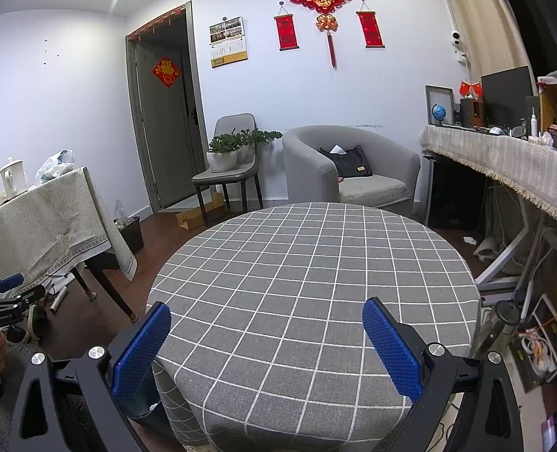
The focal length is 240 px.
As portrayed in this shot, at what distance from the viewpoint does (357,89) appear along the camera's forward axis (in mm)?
1429

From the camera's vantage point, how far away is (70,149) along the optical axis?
1314mm

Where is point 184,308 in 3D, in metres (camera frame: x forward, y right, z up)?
(0.268, -0.117, -0.103)

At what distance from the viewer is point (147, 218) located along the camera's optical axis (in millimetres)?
2229

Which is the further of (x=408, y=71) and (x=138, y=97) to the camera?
(x=138, y=97)

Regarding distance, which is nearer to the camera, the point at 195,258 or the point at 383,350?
the point at 383,350

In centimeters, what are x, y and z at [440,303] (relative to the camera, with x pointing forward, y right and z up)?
(22.4, 19.2, -8.9)

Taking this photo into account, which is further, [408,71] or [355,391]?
[408,71]

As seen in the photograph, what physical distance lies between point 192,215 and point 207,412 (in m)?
1.835

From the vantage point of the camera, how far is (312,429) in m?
0.128

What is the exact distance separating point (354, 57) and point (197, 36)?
1.297m

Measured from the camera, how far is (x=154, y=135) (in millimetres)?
2203

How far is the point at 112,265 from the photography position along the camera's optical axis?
134.4 cm

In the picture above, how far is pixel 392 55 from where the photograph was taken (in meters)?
1.238

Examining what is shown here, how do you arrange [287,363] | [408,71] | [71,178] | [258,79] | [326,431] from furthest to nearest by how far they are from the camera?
1. [258,79]
2. [408,71]
3. [71,178]
4. [287,363]
5. [326,431]

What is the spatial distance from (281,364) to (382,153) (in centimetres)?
143.8

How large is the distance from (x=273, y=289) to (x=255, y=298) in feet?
0.089

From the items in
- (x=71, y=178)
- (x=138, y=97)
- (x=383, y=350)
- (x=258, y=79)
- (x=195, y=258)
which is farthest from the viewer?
(x=138, y=97)

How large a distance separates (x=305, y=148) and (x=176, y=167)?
1.960 m

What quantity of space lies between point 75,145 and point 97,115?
1.232ft

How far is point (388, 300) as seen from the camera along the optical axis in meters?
0.248

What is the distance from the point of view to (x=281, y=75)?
151.4cm

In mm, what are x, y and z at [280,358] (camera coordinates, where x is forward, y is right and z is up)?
(197, 3, -122)
